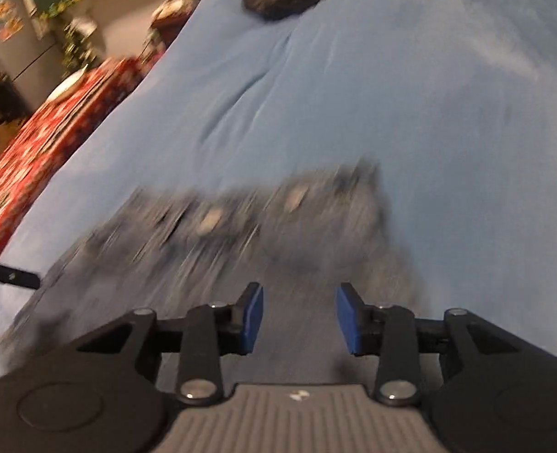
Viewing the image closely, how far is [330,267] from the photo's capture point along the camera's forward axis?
0.897ft

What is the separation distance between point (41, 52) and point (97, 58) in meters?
0.597

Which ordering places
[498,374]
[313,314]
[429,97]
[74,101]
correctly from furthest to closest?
[74,101] → [429,97] → [313,314] → [498,374]

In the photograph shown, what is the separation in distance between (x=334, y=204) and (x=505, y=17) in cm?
68.6

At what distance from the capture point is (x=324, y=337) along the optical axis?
231 mm

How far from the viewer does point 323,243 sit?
292mm

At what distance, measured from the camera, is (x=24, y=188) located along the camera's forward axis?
84.7cm

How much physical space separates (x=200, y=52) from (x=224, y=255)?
0.670m

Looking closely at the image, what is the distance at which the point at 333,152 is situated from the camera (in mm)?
381

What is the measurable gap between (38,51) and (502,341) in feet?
11.076

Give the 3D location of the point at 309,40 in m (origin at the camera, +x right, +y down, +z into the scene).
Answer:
(0.056, -0.361, 0.591)

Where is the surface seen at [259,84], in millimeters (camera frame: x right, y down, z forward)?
(-35, -245, 553)

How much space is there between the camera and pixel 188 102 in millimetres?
608

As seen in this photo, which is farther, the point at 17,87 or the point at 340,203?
the point at 17,87

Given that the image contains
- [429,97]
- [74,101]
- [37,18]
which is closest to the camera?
[429,97]

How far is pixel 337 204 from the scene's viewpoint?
31.9 cm

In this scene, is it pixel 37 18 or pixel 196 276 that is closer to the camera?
pixel 196 276

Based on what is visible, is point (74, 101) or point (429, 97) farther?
point (74, 101)

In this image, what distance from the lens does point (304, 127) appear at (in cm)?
43.6

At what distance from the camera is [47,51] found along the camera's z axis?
2207 millimetres

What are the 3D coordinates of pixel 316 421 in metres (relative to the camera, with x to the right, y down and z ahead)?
(0.006, 0.033, 0.050)

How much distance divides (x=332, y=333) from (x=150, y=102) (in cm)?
63.1

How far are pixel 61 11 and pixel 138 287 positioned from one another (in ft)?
9.051
